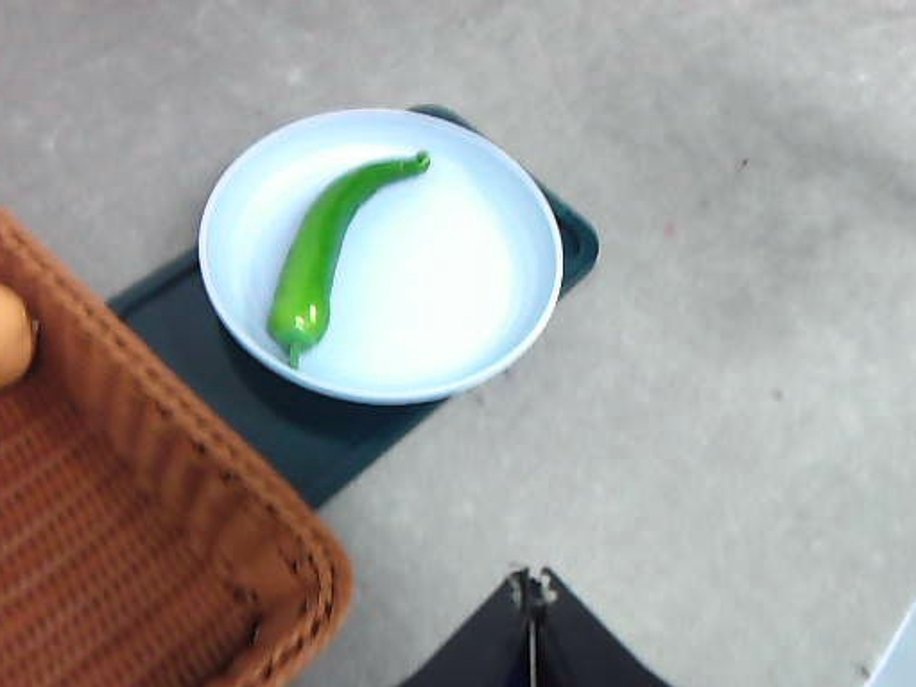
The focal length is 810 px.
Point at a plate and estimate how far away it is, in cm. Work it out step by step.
Pixel: (450, 268)
Edges: (199, 256), (561, 256)
Size in pixels = 561 - 199 = 362 px
True size: about 20.2 cm
Distance from the camera = focal length * true size / size in pixels = 810 * 20.2 / 362 = 45.2 cm
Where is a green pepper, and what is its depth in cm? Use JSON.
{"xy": [298, 314], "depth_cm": 42.9}
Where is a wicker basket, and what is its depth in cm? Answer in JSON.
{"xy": [144, 583], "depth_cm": 37.4}
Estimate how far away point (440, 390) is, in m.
0.442
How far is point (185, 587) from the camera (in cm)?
37.8
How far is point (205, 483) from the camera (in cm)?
36.5
